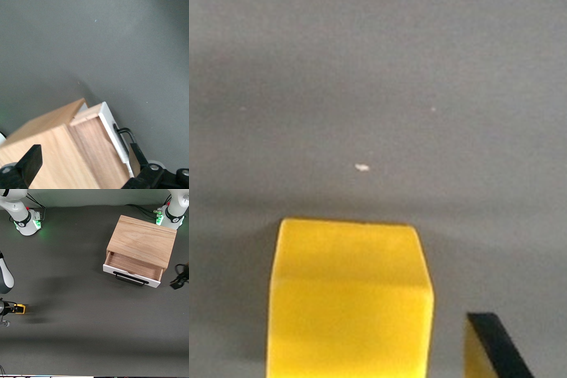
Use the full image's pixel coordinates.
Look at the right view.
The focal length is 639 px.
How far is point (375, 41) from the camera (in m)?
0.226
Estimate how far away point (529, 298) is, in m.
0.248
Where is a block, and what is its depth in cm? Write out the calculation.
Position in the image: (347, 324)
Endpoints: (268, 319), (432, 330)
Size in the image = sqrt((432 - 268)^2 + (330 - 319)^2) = 164 px
True size ≈ 5.2 cm
Distance from the camera = focal length * true size / size in the image = 639 * 5.2 / 164 = 20.3 cm
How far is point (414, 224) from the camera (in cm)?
24.1
